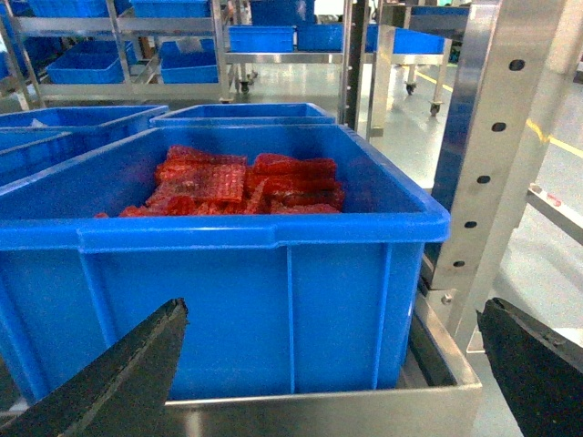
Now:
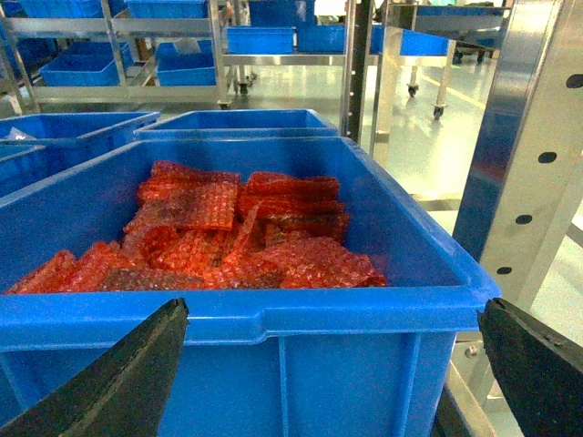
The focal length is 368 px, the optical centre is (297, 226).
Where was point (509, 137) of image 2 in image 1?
[468, 111]
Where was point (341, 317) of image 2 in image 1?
[332, 231]
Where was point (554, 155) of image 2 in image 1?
[504, 125]
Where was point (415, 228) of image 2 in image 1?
[394, 184]
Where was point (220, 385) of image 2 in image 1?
[242, 291]
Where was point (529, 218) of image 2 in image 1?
[488, 178]
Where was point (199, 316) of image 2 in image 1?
[226, 227]
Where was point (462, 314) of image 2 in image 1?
[420, 230]
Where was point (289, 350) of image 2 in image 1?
[294, 259]
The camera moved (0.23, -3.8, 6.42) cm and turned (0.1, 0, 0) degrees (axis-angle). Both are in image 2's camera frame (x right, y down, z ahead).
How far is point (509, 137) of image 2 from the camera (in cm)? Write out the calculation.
In image 1: (468, 111)
Lens distortion: small
Without the rotation = (468, 111) rotated by (-0.1, 0, 0) degrees = (468, 112)
Disparity in x = 468 - 509 = -41 px
Pixels from centre = 468 - 297 = 171 px
Depth = (focal length · move right - pixels from centre · move ahead) / disparity = (368 · 0.23 - 171 · 6.42) / (-41) = (84.64 - 1097.82) / (-41) = -1013.18 / (-41) = 24.7 cm
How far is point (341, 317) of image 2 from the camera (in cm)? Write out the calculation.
In image 1: (332, 231)
Lens distortion: small
Without the rotation = (332, 231) rotated by (-0.1, 0, 0) degrees = (332, 232)
Disparity in y = 232 - 317 = -85 px
Pixels from centre = 232 - 226 = 6 px
Depth = (focal length · move down - pixels from centre · move ahead) / disparity = (368 · (-3.8) - 6 · 6.42) / (-85) = (-1398.4 - 38.52) / (-85) = -1436.92 / (-85) = 16.9 cm
